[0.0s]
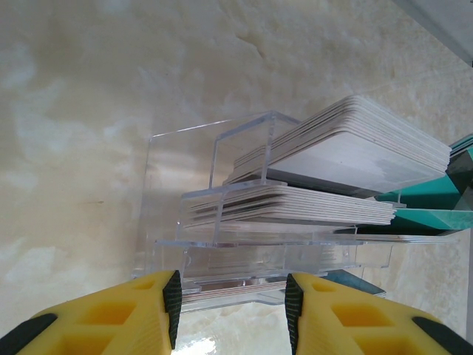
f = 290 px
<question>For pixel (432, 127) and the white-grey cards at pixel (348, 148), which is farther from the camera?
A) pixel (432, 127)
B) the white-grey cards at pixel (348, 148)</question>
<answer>A)</answer>
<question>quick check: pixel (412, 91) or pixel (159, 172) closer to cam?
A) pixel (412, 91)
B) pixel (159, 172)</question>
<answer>B)</answer>
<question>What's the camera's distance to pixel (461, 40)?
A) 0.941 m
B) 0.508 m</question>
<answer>B)</answer>
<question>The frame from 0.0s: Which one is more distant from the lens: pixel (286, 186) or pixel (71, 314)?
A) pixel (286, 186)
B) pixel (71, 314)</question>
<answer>A)</answer>
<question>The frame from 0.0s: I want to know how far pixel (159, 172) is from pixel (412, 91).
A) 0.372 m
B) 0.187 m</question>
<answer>A)</answer>
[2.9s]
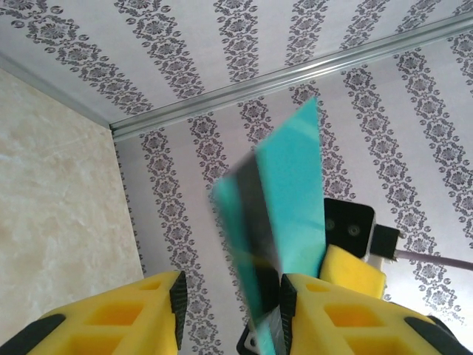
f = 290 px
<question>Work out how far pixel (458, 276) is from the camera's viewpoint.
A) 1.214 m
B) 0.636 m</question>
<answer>B)</answer>
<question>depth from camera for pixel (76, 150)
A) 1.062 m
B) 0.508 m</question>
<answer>B)</answer>
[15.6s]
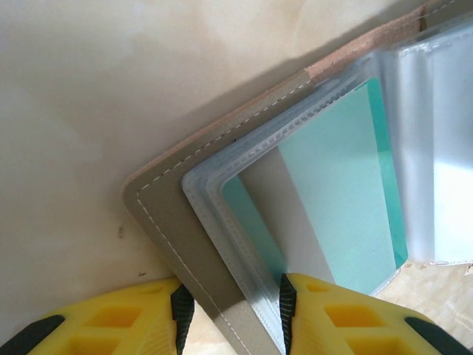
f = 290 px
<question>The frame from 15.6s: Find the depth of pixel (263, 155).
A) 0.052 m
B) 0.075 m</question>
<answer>B)</answer>
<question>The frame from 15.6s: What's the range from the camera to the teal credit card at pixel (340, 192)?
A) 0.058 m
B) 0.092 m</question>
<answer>B)</answer>
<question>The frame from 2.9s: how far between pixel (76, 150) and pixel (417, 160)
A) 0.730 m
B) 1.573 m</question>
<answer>A)</answer>
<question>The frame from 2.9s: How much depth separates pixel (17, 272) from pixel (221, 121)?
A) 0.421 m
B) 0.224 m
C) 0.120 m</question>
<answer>A)</answer>
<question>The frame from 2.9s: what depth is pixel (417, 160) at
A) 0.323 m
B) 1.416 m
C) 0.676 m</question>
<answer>C)</answer>
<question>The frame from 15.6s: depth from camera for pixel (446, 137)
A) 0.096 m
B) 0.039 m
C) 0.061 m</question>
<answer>A)</answer>
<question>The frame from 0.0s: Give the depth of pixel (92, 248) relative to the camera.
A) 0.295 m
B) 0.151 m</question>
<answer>B)</answer>
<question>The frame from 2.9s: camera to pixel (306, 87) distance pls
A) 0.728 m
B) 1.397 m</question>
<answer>A)</answer>
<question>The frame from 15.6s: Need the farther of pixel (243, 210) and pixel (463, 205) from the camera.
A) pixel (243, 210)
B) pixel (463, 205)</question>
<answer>B)</answer>
